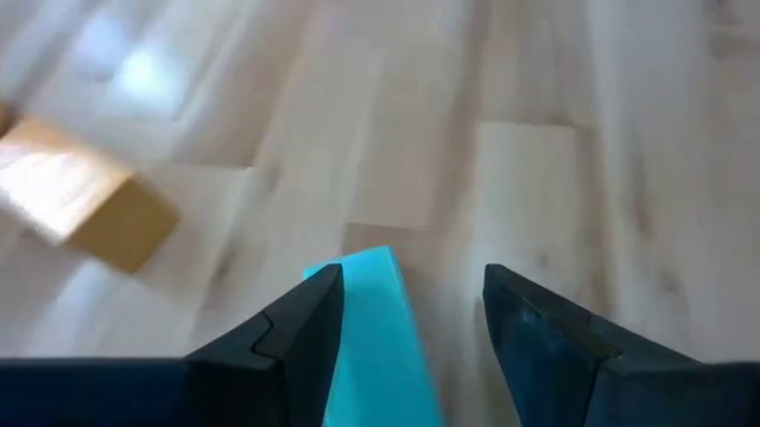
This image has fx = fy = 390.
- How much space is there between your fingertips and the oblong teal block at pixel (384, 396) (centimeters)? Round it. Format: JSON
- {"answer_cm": 3}
